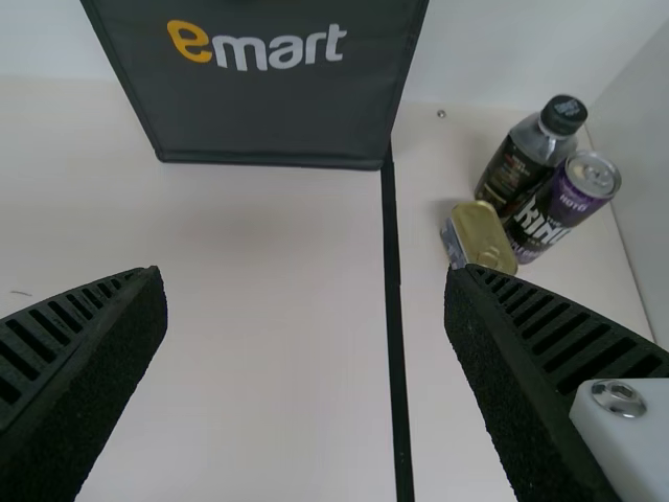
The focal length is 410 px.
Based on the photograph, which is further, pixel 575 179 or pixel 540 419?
pixel 575 179

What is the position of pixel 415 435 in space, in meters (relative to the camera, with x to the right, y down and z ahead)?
(0.080, 0.185, 0.409)

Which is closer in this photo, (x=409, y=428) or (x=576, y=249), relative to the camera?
(x=409, y=428)

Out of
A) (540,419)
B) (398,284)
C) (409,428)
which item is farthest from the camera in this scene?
(398,284)

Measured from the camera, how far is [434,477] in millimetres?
394

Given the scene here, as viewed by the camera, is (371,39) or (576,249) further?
(576,249)

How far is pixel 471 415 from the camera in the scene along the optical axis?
0.423 meters

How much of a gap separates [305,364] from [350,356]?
0.159 feet

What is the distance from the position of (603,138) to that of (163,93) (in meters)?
0.584

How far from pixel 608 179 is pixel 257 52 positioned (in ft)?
1.120

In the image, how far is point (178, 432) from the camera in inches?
15.45

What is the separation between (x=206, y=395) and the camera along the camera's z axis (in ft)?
1.343

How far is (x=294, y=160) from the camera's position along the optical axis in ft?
1.728

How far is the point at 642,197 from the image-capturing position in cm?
51.1

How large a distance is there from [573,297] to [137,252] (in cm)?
52.0

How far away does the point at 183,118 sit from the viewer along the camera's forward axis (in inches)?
17.66

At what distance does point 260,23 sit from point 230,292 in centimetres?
27.0

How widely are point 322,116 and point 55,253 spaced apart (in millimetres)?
339

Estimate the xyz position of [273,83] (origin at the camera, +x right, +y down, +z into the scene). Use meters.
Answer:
(-0.059, -0.160, 0.391)

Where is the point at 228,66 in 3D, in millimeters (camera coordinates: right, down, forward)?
(-96, -165, 367)

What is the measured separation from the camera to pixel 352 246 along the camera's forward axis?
1.630ft

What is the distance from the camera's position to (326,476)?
1.268 feet

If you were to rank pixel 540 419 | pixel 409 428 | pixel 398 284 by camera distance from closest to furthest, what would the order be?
pixel 540 419 → pixel 409 428 → pixel 398 284
